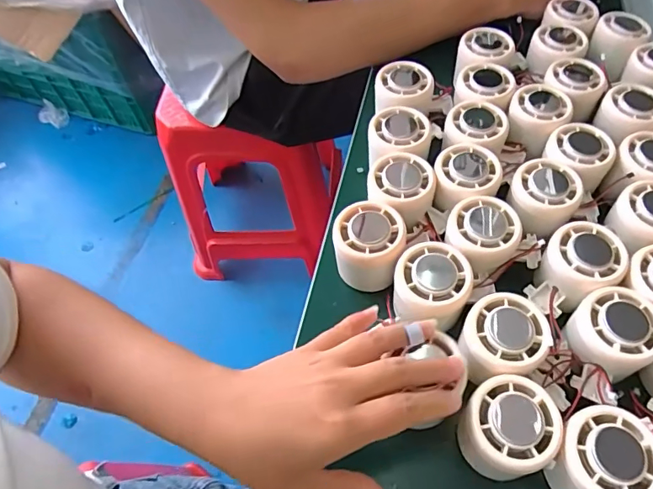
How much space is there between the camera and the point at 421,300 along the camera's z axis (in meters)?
0.32

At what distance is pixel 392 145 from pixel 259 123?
44.0 centimetres

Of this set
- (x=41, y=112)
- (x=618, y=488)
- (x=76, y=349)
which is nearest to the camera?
(x=618, y=488)

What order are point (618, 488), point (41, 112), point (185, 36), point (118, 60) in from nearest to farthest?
point (618, 488) → point (185, 36) → point (118, 60) → point (41, 112)

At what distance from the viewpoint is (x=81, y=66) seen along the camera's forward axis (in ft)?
4.49

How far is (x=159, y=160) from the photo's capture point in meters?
1.52

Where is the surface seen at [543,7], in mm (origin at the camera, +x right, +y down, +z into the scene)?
(245, -268, 511)

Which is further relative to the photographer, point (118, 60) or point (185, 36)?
point (118, 60)

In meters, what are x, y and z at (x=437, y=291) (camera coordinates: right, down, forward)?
(0.077, 0.033, 0.322)

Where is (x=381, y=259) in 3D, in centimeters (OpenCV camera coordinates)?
(4.1, 1.1, 34.5)

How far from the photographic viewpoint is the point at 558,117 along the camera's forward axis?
1.333 ft

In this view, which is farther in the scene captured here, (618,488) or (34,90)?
(34,90)

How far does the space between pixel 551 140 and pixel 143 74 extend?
1253mm

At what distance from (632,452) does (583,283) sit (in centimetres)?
11.3

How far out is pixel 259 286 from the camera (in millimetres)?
1244

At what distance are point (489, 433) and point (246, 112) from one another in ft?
2.11

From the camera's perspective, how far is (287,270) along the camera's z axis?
121.0cm

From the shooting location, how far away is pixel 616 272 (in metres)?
0.32

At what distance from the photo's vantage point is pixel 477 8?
1.646ft

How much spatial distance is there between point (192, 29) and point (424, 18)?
398mm

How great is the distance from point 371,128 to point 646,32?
1.040 feet

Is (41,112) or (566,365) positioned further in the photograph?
(41,112)

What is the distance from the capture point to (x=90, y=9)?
1199mm
